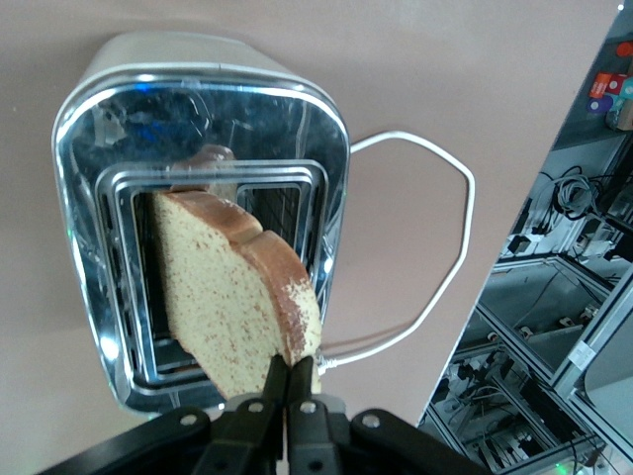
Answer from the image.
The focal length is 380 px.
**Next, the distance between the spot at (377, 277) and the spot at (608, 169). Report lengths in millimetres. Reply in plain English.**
1694 mm or so.

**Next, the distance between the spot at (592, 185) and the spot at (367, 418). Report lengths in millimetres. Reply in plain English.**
2023 mm or so.

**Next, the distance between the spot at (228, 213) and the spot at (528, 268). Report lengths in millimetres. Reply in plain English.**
2220 mm or so.

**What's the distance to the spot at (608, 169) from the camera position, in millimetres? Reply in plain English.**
It's 1687 mm away.

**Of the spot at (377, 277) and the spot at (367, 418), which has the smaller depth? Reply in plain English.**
The spot at (367, 418) is the nearer one.

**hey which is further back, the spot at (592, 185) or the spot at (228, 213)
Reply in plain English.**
The spot at (592, 185) is more distant.

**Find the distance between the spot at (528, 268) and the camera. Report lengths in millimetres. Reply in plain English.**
I'd say 2050 mm.

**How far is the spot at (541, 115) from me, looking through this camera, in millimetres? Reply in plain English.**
About 497 mm from the camera.

